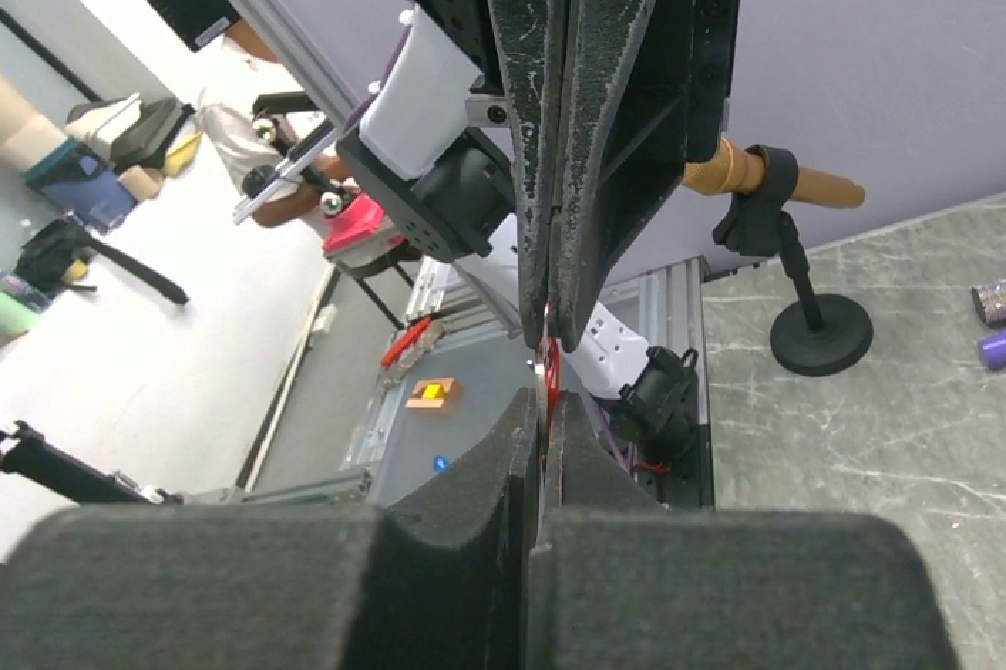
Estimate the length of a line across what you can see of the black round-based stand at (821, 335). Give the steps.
Real size ≈ 10.8 cm
Endpoints: (772, 352), (870, 319)
Size in pixels = √((870 − 772)² + (352 − 319)²) = 103 px
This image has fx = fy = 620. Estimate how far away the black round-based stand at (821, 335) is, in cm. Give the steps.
Distance = focal length × real size / size in pixels = 620 × 10.8 / 103 = 65.0 cm
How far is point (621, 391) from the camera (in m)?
0.582
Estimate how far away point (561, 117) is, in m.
0.130
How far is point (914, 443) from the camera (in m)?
0.577
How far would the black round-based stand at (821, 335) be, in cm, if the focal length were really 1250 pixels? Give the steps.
Distance = focal length × real size / size in pixels = 1250 × 10.8 / 103 = 131.1 cm
